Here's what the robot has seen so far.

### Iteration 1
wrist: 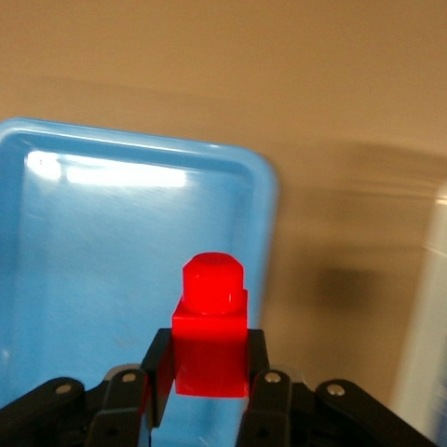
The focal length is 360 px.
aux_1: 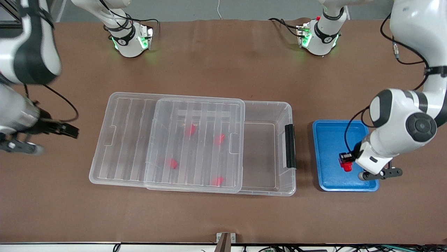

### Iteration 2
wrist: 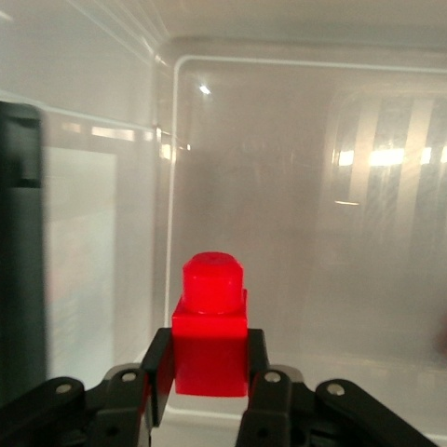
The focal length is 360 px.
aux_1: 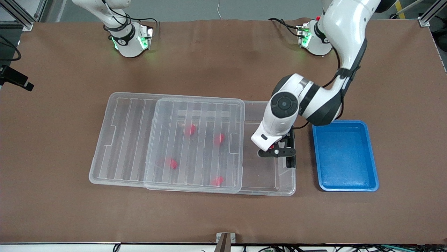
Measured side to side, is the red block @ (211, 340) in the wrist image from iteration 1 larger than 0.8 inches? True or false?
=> True
